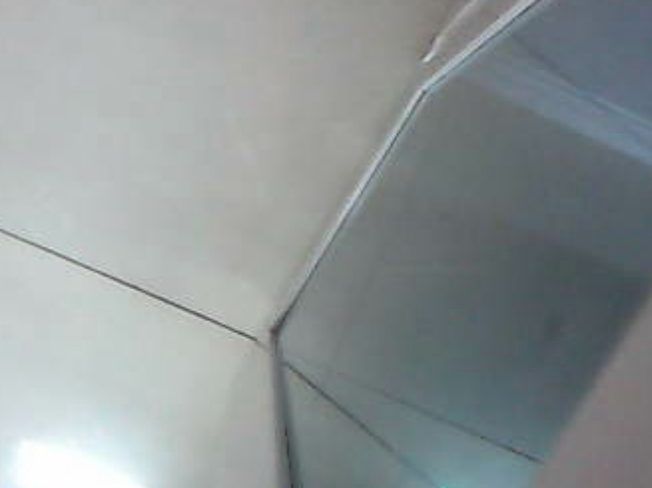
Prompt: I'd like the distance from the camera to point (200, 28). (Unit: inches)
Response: roughly 17.8 inches

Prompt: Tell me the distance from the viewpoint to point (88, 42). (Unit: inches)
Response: roughly 17.6 inches

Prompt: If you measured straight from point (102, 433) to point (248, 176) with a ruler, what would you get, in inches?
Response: roughly 5.9 inches

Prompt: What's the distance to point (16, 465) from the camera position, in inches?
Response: roughly 17.7 inches

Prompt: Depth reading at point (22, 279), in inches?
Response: roughly 17.6 inches

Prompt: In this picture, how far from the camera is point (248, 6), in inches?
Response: roughly 17.8 inches

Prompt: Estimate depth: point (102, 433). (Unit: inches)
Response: roughly 17.8 inches

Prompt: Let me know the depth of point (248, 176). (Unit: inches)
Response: roughly 17.9 inches

